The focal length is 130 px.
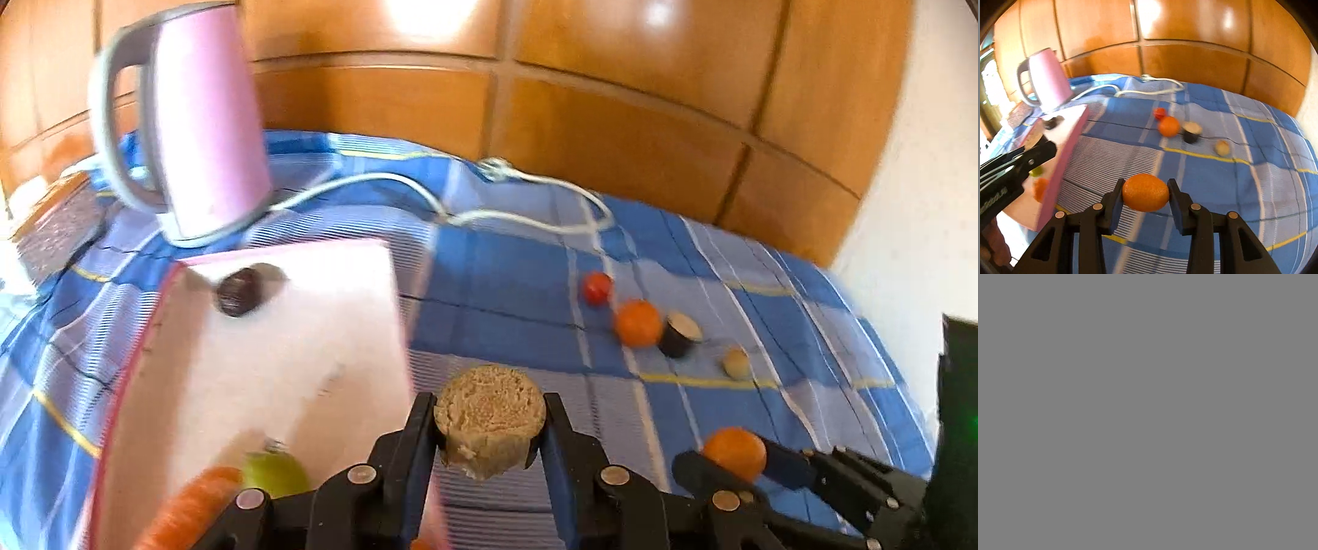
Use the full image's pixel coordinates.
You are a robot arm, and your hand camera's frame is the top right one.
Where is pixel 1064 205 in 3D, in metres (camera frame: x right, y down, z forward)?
(-0.121, 0.086, 0.150)

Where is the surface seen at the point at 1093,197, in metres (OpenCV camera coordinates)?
(-0.074, 0.070, 0.160)

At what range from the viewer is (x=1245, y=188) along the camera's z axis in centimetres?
14.7

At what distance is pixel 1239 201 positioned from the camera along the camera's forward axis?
136mm

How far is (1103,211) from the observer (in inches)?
2.81

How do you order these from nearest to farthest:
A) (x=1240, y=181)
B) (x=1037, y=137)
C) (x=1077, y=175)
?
(x=1240, y=181) → (x=1077, y=175) → (x=1037, y=137)

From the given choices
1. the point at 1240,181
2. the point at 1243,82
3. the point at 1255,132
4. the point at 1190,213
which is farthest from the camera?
the point at 1243,82

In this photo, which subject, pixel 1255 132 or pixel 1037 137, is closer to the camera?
pixel 1255 132

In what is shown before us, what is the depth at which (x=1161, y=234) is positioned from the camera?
4.89 inches

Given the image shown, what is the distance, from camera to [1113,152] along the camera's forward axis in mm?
219

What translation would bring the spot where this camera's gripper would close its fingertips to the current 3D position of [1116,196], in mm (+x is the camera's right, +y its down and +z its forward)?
(-23, -1, -42)

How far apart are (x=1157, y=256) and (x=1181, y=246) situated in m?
0.03

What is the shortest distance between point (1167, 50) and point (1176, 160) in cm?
37.6

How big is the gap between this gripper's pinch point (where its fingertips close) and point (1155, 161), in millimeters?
75

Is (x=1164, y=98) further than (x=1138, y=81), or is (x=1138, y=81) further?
(x=1138, y=81)

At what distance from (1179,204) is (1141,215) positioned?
0.272ft

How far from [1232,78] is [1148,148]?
1.339ft

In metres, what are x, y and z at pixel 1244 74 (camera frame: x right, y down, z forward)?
(0.350, -0.257, 0.309)

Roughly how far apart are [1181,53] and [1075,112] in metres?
0.38

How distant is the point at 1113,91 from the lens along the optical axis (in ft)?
1.32

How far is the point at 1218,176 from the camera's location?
0.17 meters

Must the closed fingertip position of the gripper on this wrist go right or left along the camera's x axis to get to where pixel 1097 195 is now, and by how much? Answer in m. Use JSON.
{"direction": "left", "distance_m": 0.068}

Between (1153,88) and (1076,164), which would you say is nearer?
(1076,164)

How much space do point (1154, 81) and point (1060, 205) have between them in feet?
1.37

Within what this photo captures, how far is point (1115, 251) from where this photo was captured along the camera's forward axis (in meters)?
0.11

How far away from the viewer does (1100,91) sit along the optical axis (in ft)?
1.27

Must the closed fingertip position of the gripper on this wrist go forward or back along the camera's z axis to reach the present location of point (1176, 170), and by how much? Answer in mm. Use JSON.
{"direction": "forward", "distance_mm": 58}
